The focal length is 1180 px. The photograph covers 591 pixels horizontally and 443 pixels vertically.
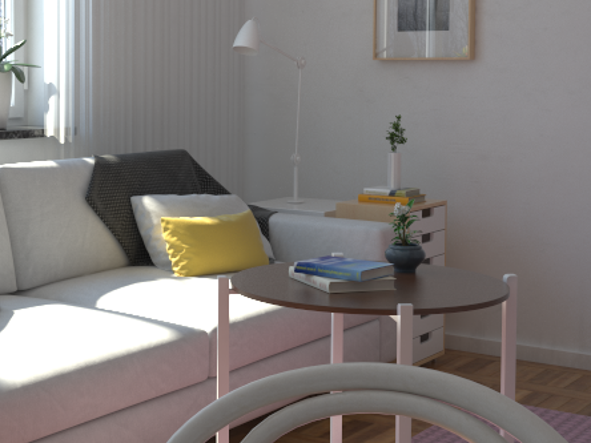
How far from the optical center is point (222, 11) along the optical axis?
16.8ft

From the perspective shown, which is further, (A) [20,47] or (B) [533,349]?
(B) [533,349]

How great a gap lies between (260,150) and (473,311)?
120cm

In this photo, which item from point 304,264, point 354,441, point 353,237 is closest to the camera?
point 304,264

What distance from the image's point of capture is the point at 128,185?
4163 millimetres

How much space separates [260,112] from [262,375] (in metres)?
2.07

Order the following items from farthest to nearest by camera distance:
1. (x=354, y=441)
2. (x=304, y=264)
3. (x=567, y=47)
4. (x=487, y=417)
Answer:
(x=567, y=47), (x=354, y=441), (x=304, y=264), (x=487, y=417)

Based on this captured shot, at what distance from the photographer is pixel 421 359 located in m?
4.63

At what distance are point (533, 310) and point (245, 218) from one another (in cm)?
139

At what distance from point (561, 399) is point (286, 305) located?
2.13 meters

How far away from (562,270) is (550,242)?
116 mm

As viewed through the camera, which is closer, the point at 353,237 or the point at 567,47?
the point at 353,237

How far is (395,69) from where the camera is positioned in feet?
16.6

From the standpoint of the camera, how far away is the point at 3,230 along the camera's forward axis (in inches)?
143

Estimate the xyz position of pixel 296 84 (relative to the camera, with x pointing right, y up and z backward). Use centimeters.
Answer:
(0, 62, -530)

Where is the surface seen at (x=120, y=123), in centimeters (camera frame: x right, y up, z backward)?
(-69, 39, -459)

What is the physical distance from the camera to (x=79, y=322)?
10.5 feet

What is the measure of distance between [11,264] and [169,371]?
789 millimetres

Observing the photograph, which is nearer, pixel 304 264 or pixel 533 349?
pixel 304 264

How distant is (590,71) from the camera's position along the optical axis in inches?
183

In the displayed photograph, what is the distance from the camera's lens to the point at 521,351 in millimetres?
4890

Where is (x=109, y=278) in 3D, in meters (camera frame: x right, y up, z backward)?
(-0.61, -0.19, -3.87)

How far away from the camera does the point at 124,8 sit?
4522 millimetres
